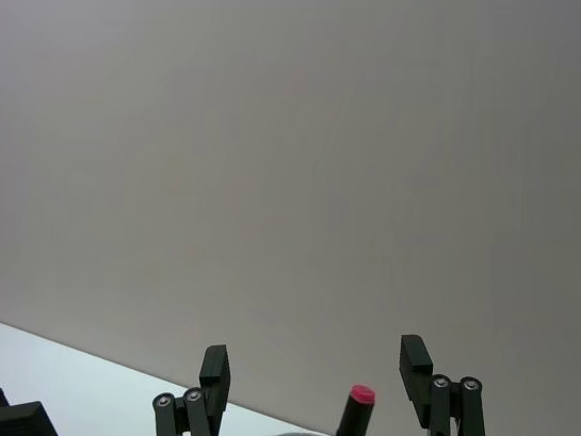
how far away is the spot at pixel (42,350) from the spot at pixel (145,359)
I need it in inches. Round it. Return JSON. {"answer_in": 7}
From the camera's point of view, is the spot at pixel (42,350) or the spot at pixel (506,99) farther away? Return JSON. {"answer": "spot at pixel (42,350)"}
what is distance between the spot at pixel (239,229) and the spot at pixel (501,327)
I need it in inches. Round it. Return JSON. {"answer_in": 9}
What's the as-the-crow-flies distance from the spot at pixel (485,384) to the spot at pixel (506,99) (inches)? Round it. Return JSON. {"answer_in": 8}
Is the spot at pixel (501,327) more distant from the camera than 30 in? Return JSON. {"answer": false}
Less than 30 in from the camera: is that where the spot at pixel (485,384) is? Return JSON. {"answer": true}
